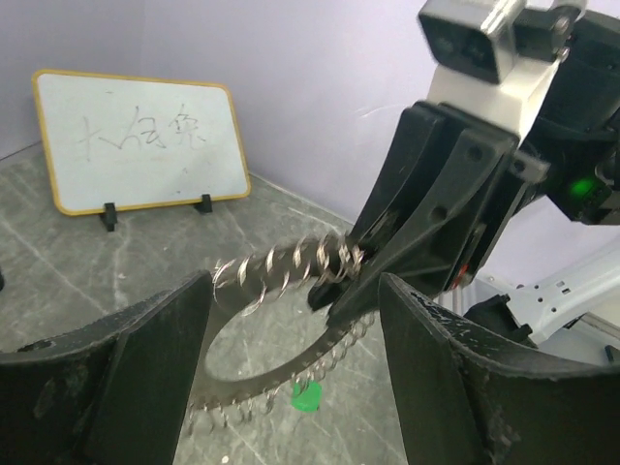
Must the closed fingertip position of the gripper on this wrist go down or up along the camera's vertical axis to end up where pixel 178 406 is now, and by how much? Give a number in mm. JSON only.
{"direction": "down", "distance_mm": 32}

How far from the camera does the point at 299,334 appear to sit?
538mm

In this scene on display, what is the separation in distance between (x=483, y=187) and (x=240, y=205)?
21.44 inches

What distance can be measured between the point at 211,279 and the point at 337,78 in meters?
0.608

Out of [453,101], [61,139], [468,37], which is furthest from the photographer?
[61,139]

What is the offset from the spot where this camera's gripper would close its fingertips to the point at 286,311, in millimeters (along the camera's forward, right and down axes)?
(410, -35, 94)

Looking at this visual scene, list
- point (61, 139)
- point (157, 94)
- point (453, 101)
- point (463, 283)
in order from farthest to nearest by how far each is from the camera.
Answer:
1. point (157, 94)
2. point (61, 139)
3. point (463, 283)
4. point (453, 101)

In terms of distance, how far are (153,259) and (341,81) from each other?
43.6cm

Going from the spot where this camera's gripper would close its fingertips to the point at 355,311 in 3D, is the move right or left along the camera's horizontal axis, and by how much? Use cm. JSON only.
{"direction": "right", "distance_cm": 2.3}

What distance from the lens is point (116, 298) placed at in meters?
0.479

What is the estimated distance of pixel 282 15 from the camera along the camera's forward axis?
63.8 cm

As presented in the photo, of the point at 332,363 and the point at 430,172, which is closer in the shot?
the point at 430,172

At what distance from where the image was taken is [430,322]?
93 millimetres

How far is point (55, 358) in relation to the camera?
0.211 feet

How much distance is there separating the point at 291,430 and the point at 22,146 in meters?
0.609

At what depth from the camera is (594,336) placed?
0.781m

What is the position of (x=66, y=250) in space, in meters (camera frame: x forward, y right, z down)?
(0.503, -0.325, 0.021)

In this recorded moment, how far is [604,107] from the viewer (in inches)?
8.58

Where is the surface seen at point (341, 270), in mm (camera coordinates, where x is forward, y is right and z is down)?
(190, 16, 18)

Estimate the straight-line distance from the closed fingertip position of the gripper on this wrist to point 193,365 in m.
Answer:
0.053

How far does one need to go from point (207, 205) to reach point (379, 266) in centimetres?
48.0

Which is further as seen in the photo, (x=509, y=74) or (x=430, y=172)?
(x=430, y=172)

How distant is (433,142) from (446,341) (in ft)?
0.478

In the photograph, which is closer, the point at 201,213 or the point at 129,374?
the point at 129,374

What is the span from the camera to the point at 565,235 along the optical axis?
71.8 cm

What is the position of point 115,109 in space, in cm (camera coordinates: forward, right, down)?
(57.3, -29.4, -19.1)

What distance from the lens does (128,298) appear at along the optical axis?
48.5cm
